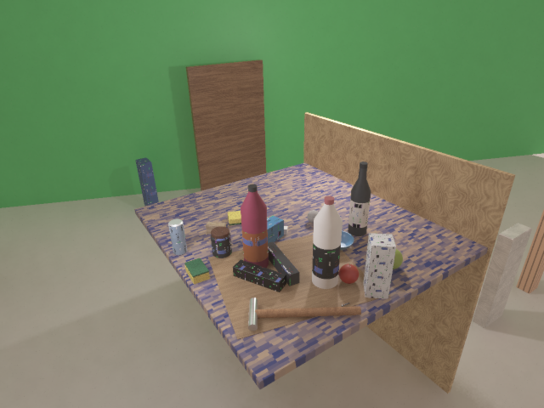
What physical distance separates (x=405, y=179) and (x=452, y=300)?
0.56 metres

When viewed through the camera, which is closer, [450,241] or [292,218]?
[450,241]

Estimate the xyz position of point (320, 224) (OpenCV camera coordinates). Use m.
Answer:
(0.147, 0.063, 1.118)

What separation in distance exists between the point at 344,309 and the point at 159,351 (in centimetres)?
136.0

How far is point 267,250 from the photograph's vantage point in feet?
4.27

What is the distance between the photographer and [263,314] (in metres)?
1.09

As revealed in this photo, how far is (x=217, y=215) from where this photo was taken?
5.519 ft

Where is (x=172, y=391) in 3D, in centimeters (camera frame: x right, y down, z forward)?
(-48.8, 92.3, 182.6)

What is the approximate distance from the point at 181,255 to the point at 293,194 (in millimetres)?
685

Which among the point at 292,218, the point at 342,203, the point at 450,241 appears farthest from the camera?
the point at 342,203

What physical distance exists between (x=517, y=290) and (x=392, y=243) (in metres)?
1.88

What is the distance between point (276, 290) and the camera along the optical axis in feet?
3.96

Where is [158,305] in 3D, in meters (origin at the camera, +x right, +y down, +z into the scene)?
(-0.725, 0.649, 2.369)

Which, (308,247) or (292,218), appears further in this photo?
(292,218)

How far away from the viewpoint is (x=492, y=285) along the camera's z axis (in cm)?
201.8

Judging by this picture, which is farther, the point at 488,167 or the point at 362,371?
the point at 362,371

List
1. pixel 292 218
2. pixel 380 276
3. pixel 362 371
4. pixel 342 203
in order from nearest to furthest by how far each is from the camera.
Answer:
pixel 380 276 < pixel 292 218 < pixel 342 203 < pixel 362 371

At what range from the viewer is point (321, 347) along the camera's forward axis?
3.322 ft

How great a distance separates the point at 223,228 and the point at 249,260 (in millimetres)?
170

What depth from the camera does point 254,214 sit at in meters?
1.20

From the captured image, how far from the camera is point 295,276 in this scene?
4.015ft

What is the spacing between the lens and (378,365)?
76.16 inches

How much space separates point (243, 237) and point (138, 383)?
1.15 meters
